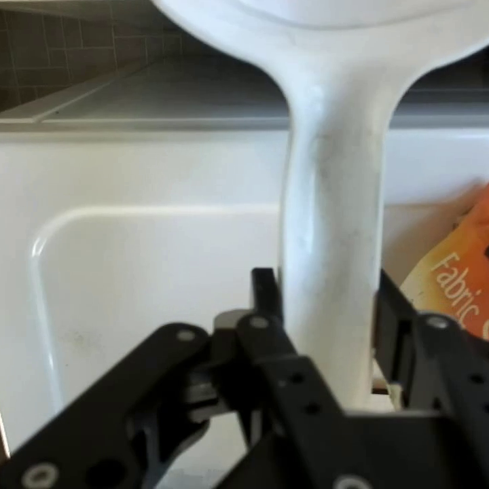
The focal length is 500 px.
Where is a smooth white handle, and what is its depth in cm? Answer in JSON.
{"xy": [341, 102], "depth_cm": 15.6}
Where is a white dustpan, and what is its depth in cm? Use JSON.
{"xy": [344, 51], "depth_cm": 15.5}
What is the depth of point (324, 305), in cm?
16.6
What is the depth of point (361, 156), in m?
0.156
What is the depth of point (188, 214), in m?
0.256
